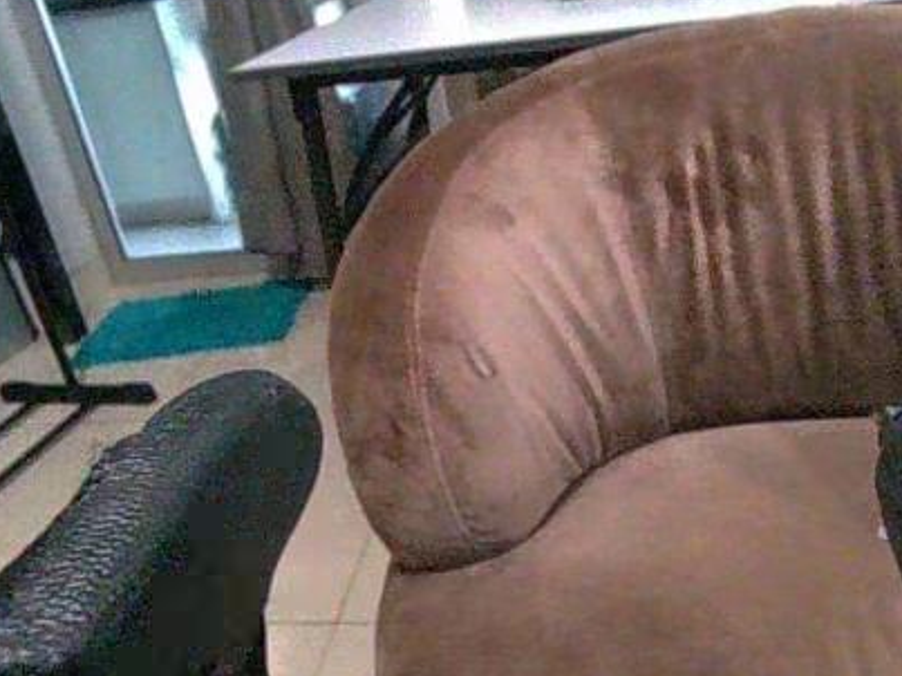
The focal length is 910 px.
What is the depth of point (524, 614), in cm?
68.9
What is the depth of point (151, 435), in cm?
8.1
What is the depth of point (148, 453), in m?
0.077
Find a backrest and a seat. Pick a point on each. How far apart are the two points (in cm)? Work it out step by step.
Backrest: at (661, 242), depth ≈ 84.5 cm
Seat: at (627, 303), depth ≈ 84.3 cm
Gap in the image plane ≈ 6.4 cm
Depth gap = 84.5 - 84.3 = 0.2 cm
Distance = sqrt(gap in the image plane^2 + depth gap^2) = sqrt(6.4^2 + 0.2^2) = 6.4 cm
